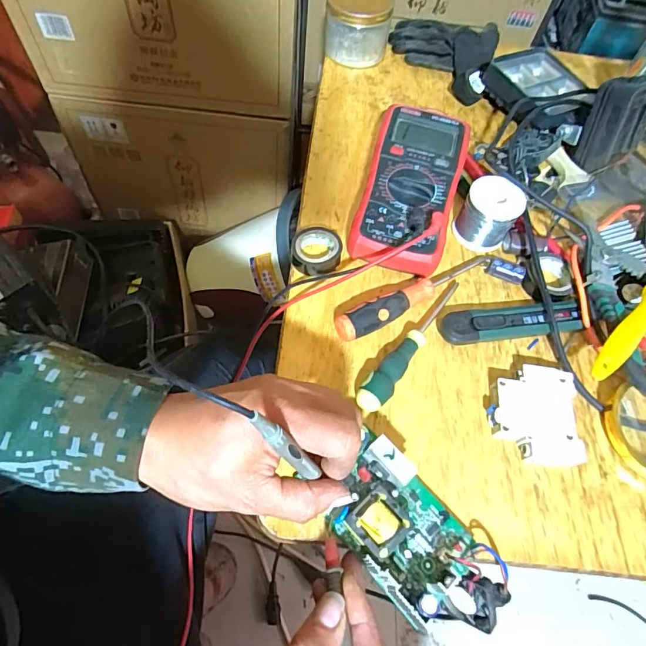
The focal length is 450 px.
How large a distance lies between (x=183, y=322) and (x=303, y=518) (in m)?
0.678

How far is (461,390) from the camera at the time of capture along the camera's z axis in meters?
0.380

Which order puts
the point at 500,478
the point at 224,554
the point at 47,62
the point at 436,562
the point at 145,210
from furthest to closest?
the point at 145,210, the point at 224,554, the point at 47,62, the point at 500,478, the point at 436,562

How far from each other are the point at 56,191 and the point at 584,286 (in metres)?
0.941

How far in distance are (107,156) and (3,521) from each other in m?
0.621

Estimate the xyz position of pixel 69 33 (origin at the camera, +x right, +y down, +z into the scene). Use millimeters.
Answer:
(-342, -390, 604)

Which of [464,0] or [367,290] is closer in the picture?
[367,290]

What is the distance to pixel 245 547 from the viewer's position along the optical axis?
2.595ft

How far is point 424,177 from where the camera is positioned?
0.432 metres

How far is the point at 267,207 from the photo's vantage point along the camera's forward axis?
892 mm

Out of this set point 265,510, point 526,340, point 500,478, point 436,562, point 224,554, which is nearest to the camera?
point 265,510

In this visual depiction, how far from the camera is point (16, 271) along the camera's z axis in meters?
0.593

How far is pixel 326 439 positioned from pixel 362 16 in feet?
1.710

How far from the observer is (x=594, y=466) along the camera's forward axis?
0.357m

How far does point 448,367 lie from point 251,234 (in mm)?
532

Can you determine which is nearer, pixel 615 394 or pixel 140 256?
pixel 615 394

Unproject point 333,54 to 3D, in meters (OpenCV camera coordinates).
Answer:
(0.013, -0.348, 0.582)

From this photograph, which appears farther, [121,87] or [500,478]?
[121,87]

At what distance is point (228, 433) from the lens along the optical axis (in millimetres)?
244

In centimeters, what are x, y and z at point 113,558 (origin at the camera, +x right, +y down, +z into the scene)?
(-18.9, 21.3, 40.4)

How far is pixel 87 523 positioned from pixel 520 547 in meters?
0.370

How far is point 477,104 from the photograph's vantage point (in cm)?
55.8

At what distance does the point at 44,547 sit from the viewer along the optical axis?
1.276 feet
